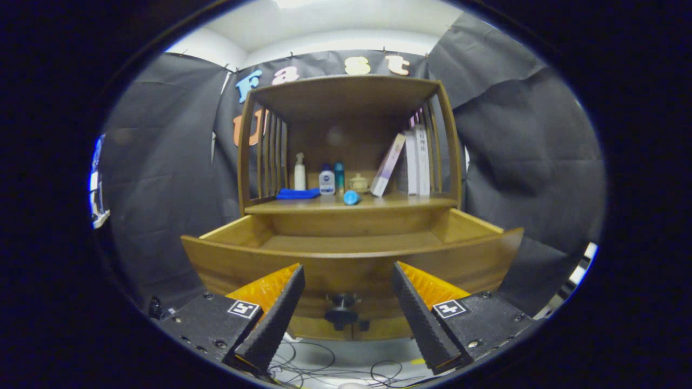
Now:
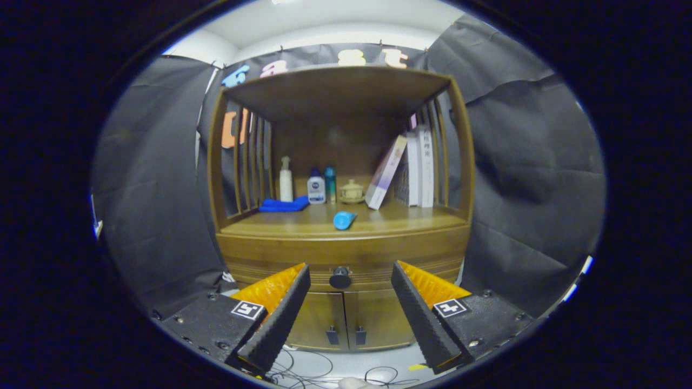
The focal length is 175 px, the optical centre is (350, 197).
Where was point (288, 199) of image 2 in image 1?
[302, 189]
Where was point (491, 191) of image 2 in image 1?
[489, 186]
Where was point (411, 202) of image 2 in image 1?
[410, 191]
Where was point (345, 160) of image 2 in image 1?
[352, 156]
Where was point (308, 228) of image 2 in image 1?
[321, 206]
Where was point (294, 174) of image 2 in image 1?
[307, 169]
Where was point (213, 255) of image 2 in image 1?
hidden
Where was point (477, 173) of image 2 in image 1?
[476, 170]
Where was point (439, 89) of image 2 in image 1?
[430, 94]
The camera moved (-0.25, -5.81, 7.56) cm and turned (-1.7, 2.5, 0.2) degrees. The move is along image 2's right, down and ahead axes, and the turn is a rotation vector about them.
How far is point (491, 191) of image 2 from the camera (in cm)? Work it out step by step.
In image 1: (489, 186)
Lens distortion: too large to triangulate
Depth by eye ≈ 69.7 cm
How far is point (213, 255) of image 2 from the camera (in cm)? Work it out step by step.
In image 1: hidden, so can't triangulate
Depth by eye ≈ 91.5 cm
